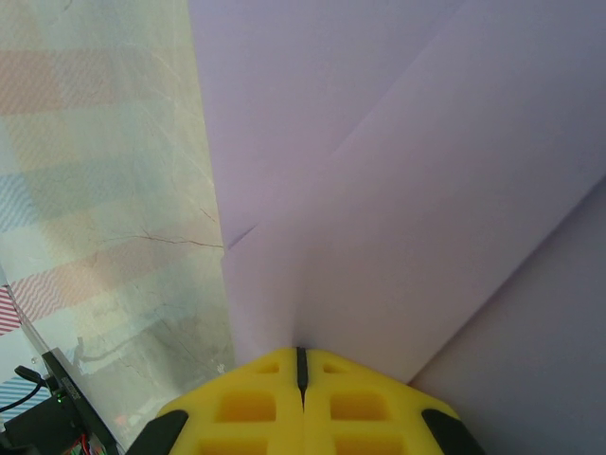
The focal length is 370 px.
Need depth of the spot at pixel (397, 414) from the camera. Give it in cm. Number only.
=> 6.2
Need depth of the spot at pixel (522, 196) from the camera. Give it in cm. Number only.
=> 4.8
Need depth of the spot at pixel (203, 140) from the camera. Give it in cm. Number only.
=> 9.3
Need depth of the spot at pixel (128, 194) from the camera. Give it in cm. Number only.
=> 13.7
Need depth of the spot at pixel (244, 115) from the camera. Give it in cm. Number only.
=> 7.9
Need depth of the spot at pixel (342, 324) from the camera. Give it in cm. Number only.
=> 8.0
